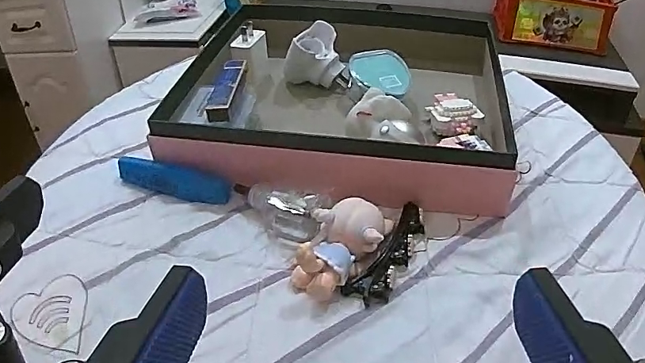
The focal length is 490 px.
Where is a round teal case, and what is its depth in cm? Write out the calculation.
Location: (380, 71)
Opposite edges: (349, 59), (411, 79)
Span in pixels = sqrt((411 - 349)^2 + (79 - 59)^2) = 65 px
Actual span: about 6.2 cm
Distance from the camera = focal length * actual span / span in pixels = 490 * 6.2 / 65 = 46.7 cm
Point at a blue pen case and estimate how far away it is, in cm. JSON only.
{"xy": [172, 180], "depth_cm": 36.4}
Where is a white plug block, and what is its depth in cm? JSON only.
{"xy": [248, 40], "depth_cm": 47.1}
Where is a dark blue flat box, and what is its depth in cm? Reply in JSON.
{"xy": [224, 91], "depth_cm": 39.9}
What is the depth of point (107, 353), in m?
0.076
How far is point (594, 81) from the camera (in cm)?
115.8
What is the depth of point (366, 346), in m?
0.274
